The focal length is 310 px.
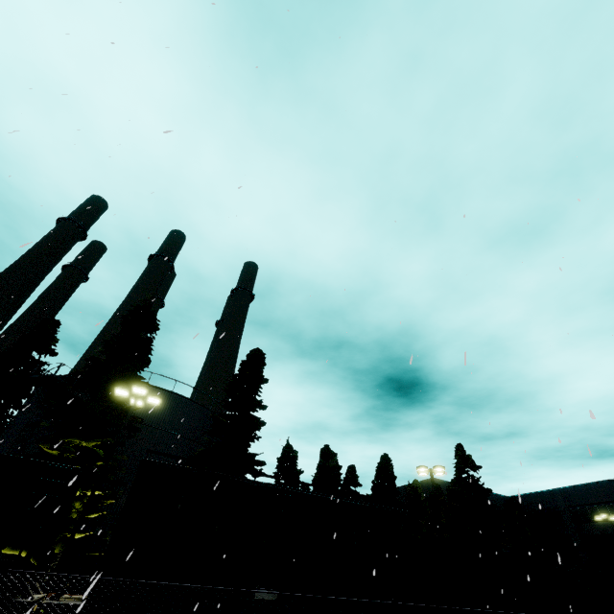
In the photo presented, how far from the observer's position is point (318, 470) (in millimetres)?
42000

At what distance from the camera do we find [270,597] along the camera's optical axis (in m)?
23.3

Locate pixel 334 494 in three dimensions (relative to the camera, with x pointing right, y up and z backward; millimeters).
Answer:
(3476, -23846, -39031)

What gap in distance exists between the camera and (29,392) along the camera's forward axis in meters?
25.1

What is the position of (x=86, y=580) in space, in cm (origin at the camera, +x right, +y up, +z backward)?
(-1277, -1589, -1781)

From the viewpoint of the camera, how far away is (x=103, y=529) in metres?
19.3

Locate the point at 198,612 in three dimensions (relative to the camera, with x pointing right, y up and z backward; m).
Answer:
(-3.06, -8.59, -8.63)

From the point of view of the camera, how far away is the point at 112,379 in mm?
21766

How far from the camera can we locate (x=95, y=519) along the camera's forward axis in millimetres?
18562

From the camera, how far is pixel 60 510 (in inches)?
369

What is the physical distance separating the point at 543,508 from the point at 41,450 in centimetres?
6112

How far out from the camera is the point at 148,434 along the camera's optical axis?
23.5 meters

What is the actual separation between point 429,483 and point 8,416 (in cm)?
4974

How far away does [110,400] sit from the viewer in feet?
69.1
